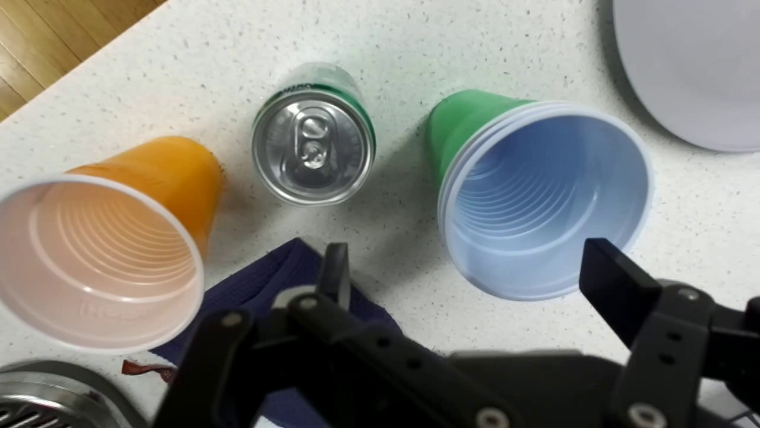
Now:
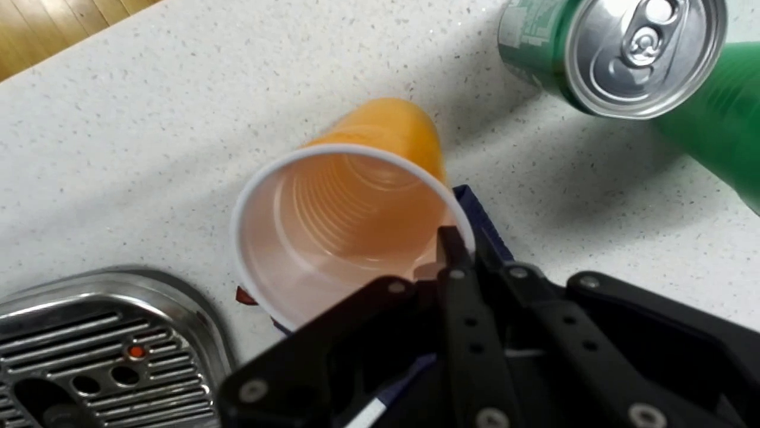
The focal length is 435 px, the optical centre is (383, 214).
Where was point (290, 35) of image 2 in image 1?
[97, 148]
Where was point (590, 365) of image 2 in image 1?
on the gripper
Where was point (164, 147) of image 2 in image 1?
hidden
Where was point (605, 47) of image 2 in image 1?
[284, 159]
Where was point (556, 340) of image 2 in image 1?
on the gripper
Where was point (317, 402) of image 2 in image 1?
on the gripper
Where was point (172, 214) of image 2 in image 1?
hidden
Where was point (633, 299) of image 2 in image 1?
on the gripper
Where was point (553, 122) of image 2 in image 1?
hidden
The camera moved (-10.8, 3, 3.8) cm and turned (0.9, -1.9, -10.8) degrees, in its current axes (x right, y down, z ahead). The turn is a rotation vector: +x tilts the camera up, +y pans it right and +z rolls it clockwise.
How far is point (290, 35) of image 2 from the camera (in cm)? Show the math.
Same point in image 1: (97, 148)
Lens distortion: small
Without the rotation = (97, 148) rotated by (-0.9, 1.9, 10.8) degrees = (134, 106)
Parallax in x = 134 - 290 = -156 px
Pixels from centre = 134 - 383 = -249 px
Depth = (focal length * move right - pixels from centre * move ahead) / parallax = (435 * (-10.8) - (-249) * 3.8) / (-156) = (-4698 - (-946.2)) / (-156) = -3751.8 / (-156) = 24.1 cm
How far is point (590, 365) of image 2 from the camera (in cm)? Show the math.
Same point in image 1: it moves with the camera, so can't triangulate
Depth ≈ 8.3 cm
